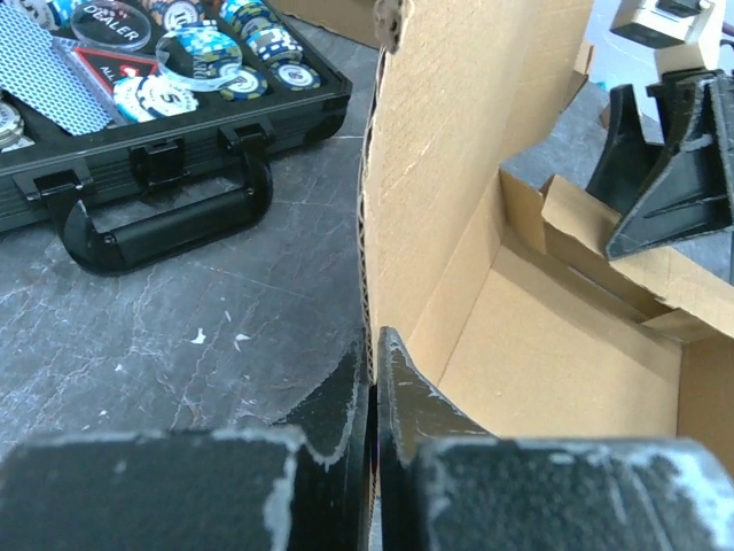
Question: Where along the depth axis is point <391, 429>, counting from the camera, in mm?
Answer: It's 77 millimetres away.

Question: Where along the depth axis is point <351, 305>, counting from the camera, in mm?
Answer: It's 348 millimetres away.

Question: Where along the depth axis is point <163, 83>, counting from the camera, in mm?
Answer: It's 339 millimetres away.

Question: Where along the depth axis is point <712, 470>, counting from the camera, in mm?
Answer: It's 32 millimetres away.

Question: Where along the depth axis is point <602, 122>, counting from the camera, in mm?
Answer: It's 599 millimetres away.

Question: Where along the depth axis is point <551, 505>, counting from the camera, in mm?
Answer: It's 30 millimetres away.

